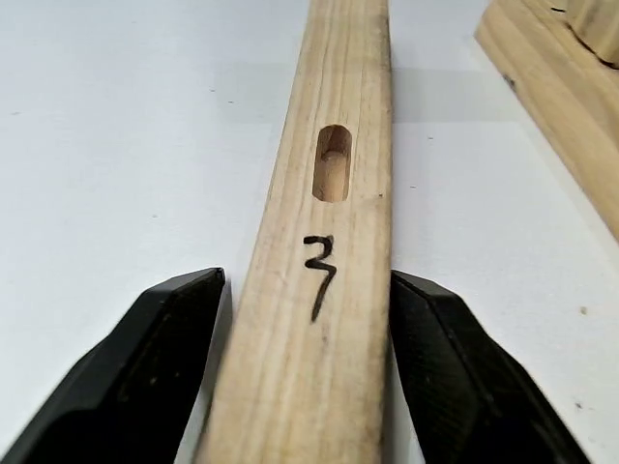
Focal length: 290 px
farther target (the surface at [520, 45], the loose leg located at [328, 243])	surface at [520, 45]
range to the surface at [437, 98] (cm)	15.7
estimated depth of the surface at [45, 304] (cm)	9.7
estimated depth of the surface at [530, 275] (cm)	10.8
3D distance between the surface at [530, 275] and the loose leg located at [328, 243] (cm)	8.0
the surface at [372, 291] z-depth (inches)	3.0
